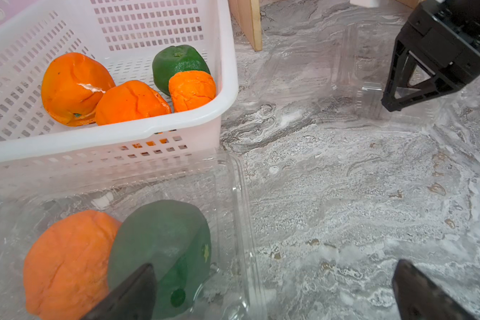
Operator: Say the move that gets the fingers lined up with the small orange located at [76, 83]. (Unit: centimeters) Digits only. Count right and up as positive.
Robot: [-22.6, 1.4]
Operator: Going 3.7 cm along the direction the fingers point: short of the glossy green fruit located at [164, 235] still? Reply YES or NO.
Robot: YES.
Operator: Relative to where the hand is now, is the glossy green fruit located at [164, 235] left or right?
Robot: left
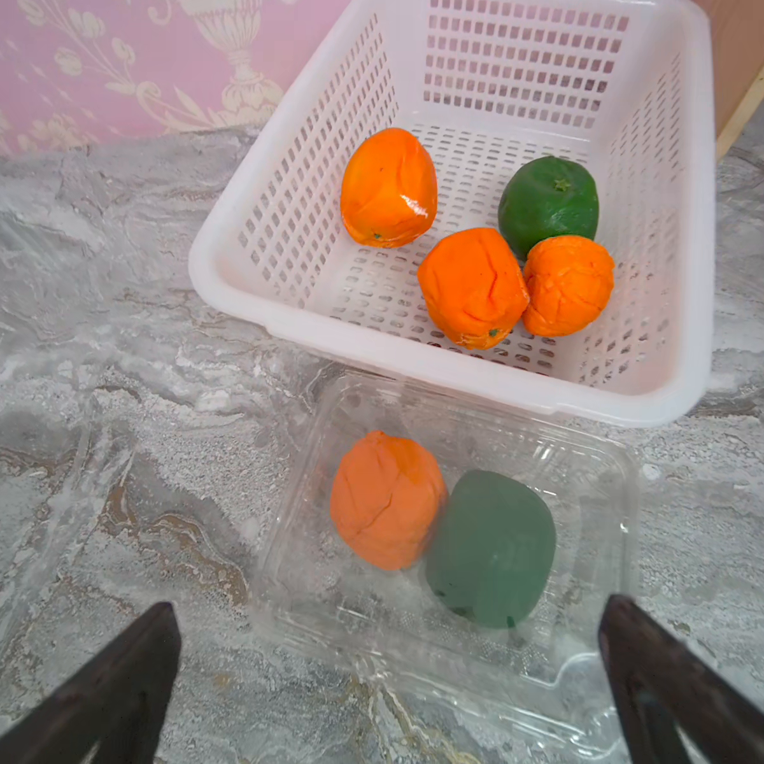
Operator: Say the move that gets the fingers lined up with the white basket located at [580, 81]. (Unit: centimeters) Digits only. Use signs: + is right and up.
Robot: [16.7, 13.4]
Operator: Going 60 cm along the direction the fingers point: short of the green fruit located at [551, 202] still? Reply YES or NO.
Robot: NO.
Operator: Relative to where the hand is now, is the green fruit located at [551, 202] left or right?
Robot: right
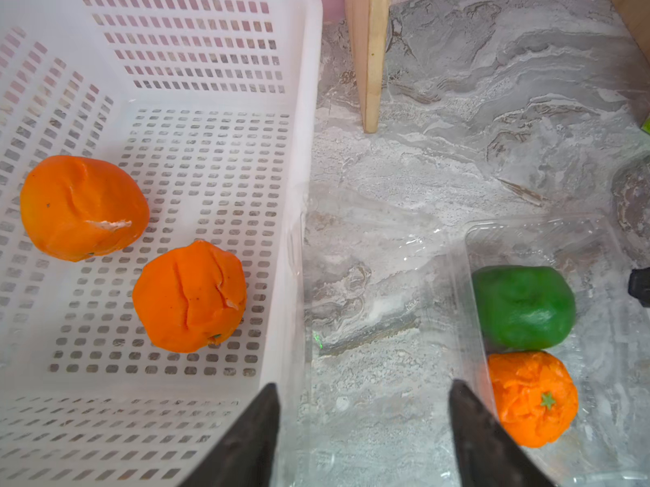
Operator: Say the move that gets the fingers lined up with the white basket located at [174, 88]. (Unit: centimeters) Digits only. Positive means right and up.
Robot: [-20.9, 9.1]
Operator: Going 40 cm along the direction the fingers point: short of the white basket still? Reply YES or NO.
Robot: NO.
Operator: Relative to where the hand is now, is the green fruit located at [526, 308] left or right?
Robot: right
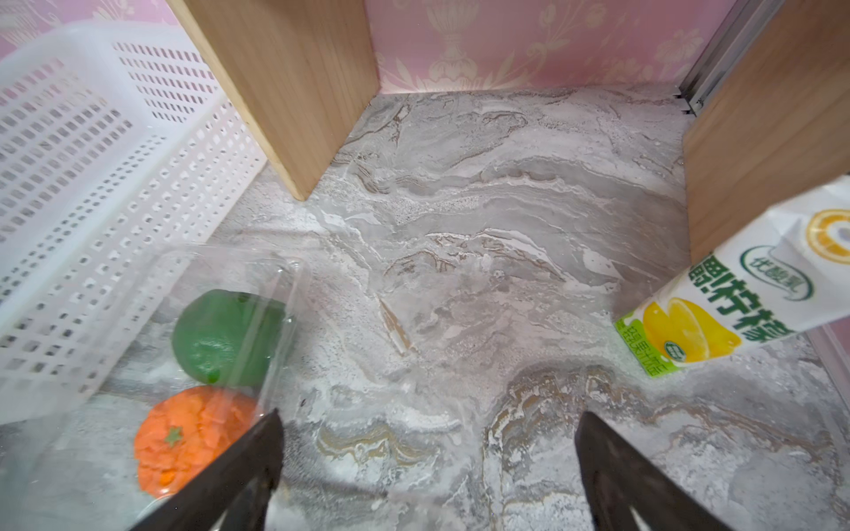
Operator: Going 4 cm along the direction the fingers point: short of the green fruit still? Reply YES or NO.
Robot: YES.
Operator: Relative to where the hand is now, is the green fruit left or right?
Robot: left
